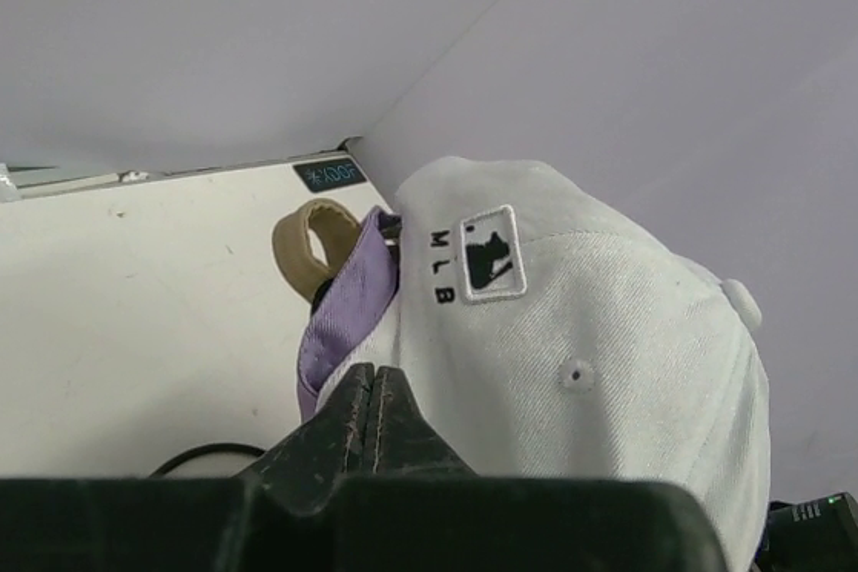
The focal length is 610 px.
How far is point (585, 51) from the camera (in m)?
0.579
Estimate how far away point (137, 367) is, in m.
0.345
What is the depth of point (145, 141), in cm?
43.9
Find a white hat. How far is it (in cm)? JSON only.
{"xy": [567, 348], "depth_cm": 14.8}
